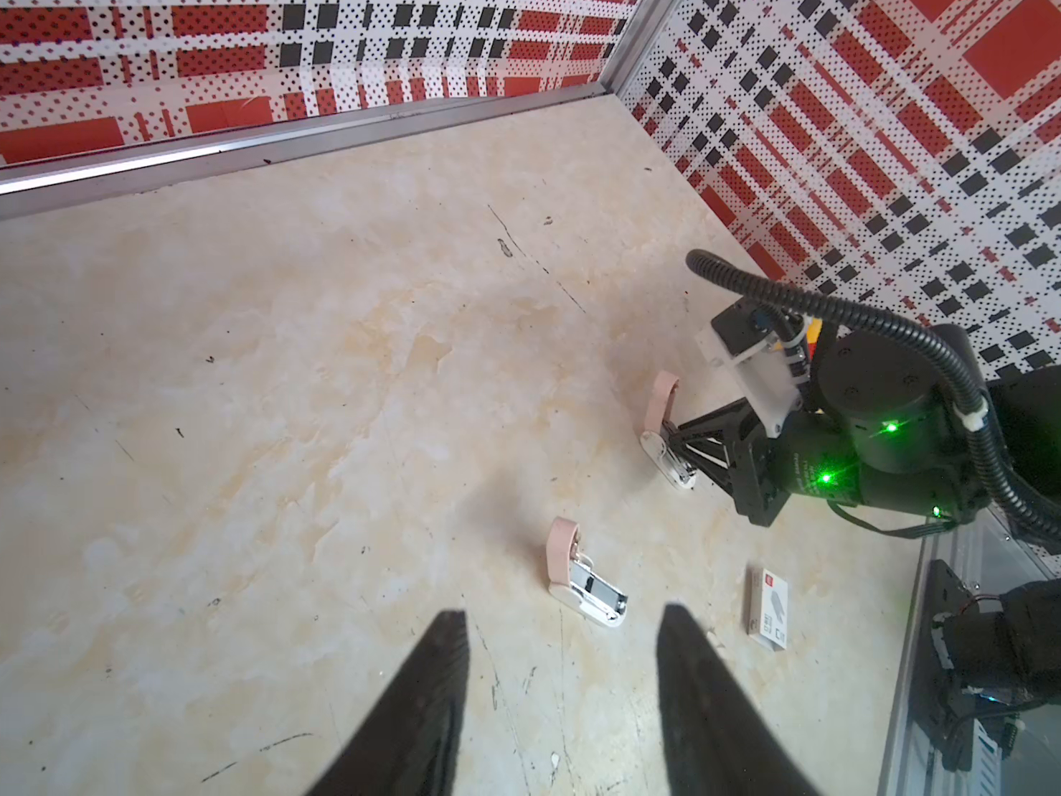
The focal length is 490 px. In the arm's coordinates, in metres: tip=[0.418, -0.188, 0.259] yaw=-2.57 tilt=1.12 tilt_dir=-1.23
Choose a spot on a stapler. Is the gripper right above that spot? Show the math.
Stapler: pixel (582, 583)
Going straight down, the gripper lands at: (371, 696)
Error right in the image: about 0.129 m
Error up in the image: about 0.064 m
Image right, in the arm's axes = (cos(yaw), sin(yaw)) = (cos(-2.57), sin(-2.57)) = (-0.841, -0.541)
Image up, in the arm's axes = (-sin(yaw), cos(yaw)) = (0.541, -0.841)
Move = error right * image right + error up * image up = 0.129 * (-0.841, -0.541) + 0.064 * (0.541, -0.841) = (-0.074, -0.124) m
New position = tip + move = (0.418, -0.188) + (-0.074, -0.124) = (0.344, -0.312) m
Distance to move = sqrt((-0.074)^2 + (-0.124)^2) = 0.144 m
Lined up (within 0.02 m)? 0.144 >= 0.02, so no
